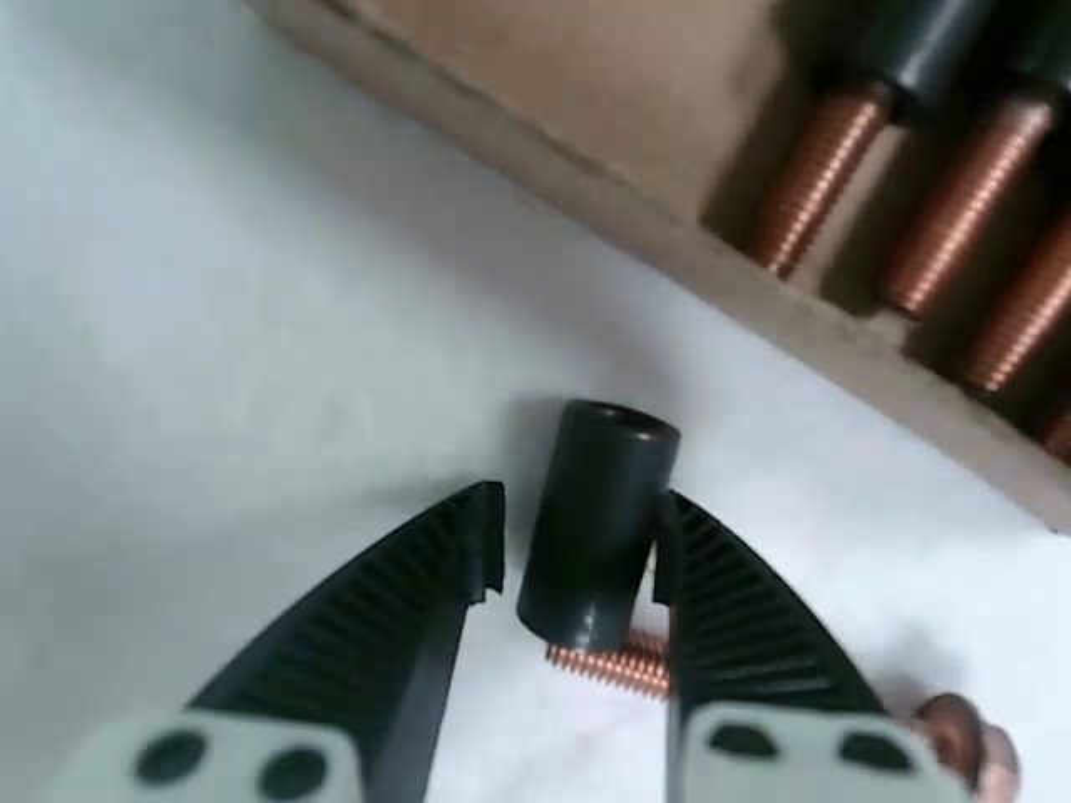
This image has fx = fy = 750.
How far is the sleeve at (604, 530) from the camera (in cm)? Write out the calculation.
Physical size ≈ 1.8 cm
Edges: (538, 514), (653, 542)
Apparent size = √((653 − 538)² + (542 − 514)²) = 118 px
Distance from the camera = focal length × physical size / apparent size = 750 × 1.8 / 118 = 11.4 cm
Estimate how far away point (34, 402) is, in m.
0.115
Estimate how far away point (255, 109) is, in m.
0.107
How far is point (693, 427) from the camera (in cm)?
11.7
